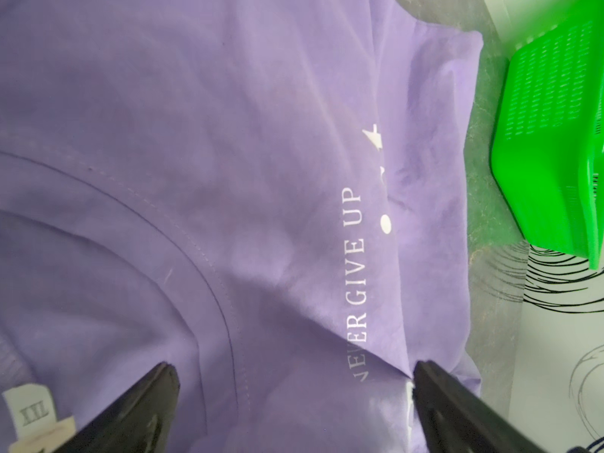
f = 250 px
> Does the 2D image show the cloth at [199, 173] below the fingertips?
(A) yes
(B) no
B
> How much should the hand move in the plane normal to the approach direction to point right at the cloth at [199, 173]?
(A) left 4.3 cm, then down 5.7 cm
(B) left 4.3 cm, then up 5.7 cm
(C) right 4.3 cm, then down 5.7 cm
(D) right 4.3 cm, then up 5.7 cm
B
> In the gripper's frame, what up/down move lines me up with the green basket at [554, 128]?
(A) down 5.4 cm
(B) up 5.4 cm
B
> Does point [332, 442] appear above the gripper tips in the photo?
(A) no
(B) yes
A
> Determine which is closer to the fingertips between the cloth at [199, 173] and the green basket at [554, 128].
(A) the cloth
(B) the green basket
A
